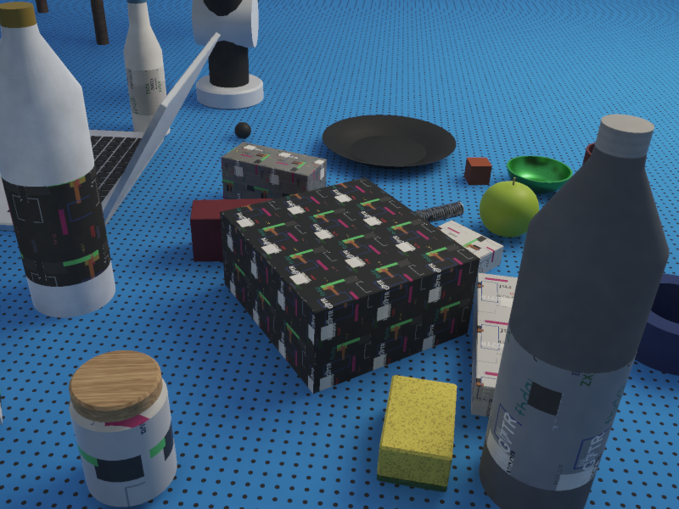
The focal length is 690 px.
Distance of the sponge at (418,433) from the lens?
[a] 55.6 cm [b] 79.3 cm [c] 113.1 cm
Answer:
a
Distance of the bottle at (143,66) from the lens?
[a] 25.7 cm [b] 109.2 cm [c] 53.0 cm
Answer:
b
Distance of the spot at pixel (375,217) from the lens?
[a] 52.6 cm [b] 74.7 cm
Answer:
b
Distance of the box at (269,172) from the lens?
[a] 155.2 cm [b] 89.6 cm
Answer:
b
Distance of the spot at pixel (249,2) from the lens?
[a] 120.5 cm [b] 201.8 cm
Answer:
a
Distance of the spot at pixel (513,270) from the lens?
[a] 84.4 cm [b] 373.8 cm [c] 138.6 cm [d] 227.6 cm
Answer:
a
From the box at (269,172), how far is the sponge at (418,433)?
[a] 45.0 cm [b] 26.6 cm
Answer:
a
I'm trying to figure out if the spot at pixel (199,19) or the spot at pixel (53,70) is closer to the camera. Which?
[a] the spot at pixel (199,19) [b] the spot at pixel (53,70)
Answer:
b
